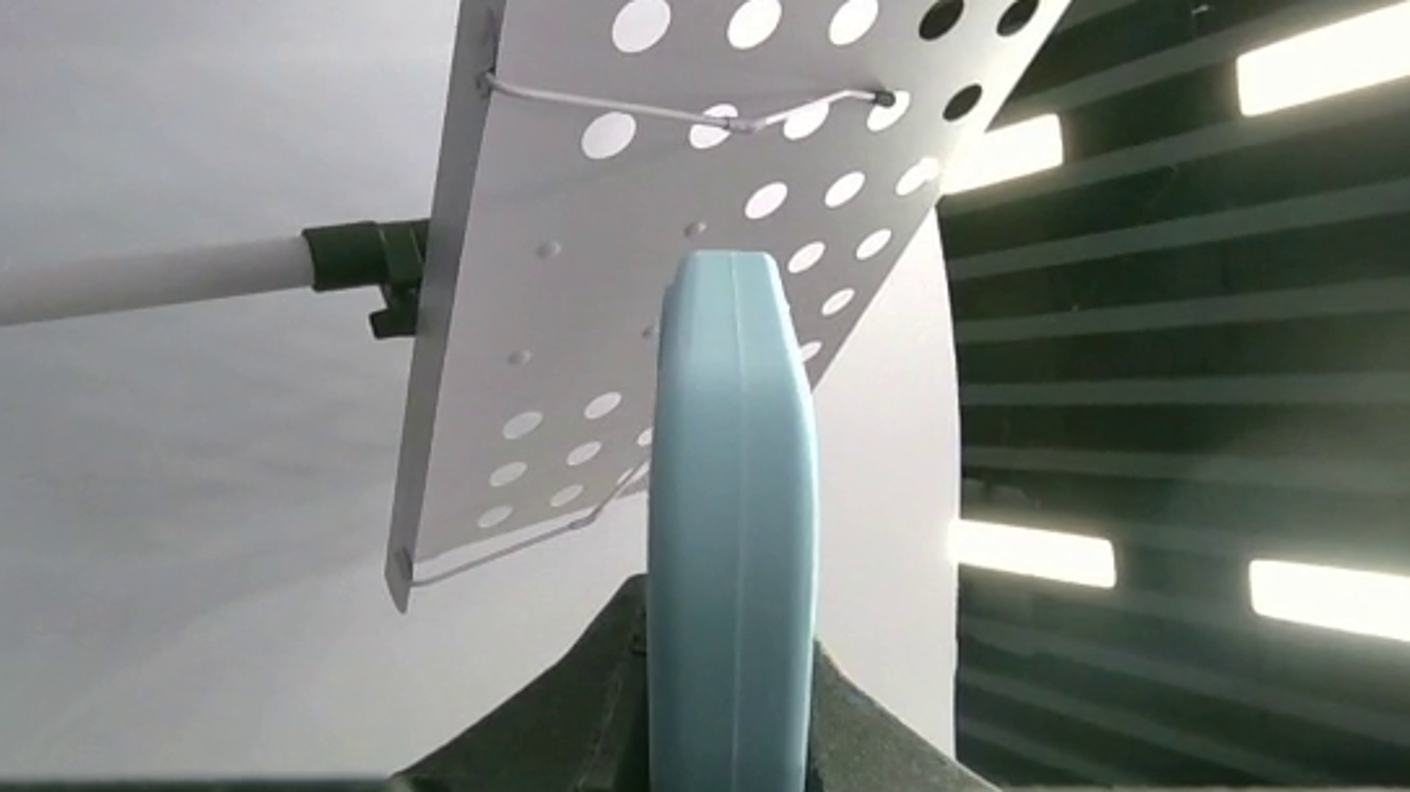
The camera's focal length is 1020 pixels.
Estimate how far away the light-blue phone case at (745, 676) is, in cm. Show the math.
Physical size ≈ 1.4 cm
Endpoints: (647, 676), (811, 676)
Apparent size = 811 - 647 = 164 px
Depth = focal length · physical size / apparent size = 1020 · 1.4 / 164 = 8.7 cm
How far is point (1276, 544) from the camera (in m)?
2.488
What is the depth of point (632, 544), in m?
0.764
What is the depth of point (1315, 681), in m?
2.435
